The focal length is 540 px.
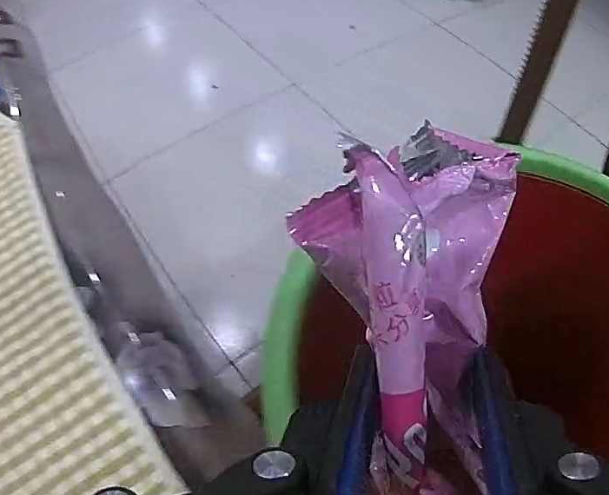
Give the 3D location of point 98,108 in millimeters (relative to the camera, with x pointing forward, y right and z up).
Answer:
(1456, -620, 393)

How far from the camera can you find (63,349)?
0.252m

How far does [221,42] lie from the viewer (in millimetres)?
1608

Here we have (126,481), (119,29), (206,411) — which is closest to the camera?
(126,481)

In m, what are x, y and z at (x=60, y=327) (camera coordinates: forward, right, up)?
(0.260, -0.130, -0.041)

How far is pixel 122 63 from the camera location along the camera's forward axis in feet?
5.144

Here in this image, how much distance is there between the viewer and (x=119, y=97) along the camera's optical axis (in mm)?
1475

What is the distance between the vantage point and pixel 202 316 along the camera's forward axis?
1.094 meters

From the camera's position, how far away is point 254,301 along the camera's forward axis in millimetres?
1111

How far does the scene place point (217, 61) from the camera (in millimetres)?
1551

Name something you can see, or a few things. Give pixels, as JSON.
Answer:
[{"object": "pink plastic wrapper", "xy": [426, 275]}]

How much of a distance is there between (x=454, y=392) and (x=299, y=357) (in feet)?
0.342

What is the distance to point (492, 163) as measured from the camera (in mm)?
107

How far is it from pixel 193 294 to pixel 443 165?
106.0 cm

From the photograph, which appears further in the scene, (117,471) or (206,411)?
(206,411)

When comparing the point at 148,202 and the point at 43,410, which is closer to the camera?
the point at 43,410

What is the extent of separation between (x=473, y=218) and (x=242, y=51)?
1604 millimetres

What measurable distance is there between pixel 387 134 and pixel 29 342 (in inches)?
48.07
